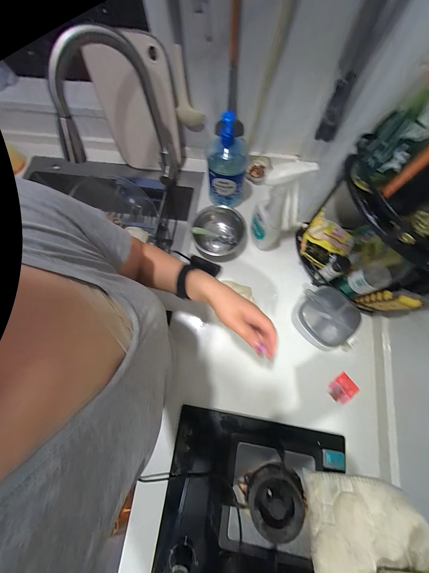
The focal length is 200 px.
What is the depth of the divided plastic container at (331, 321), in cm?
54.0
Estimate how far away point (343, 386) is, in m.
0.53
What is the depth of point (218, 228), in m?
0.59
